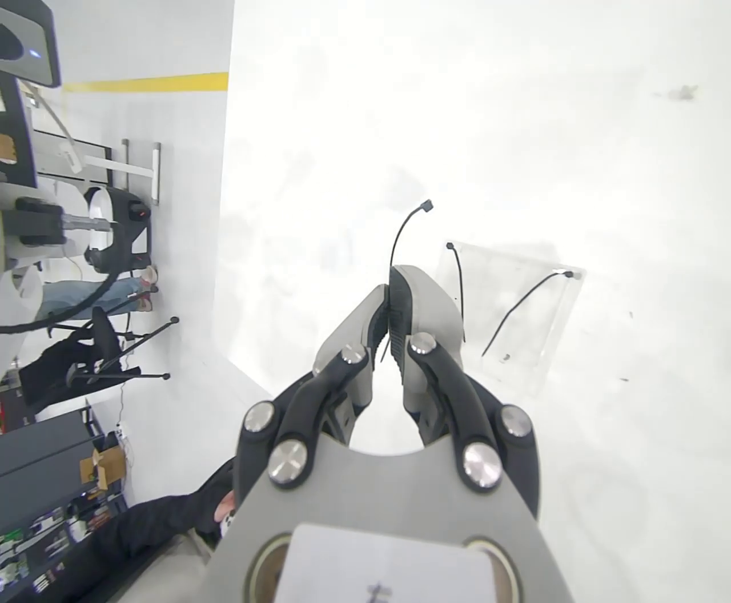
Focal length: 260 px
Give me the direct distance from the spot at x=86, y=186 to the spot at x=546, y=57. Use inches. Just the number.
141.9

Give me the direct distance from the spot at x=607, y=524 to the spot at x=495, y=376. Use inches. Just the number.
5.0

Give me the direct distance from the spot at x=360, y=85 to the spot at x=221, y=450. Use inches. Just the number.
96.1

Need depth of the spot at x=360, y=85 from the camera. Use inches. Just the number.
10.8

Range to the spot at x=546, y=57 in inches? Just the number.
7.5

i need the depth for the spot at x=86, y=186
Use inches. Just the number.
90.3

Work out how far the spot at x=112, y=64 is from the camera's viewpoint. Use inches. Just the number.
93.5

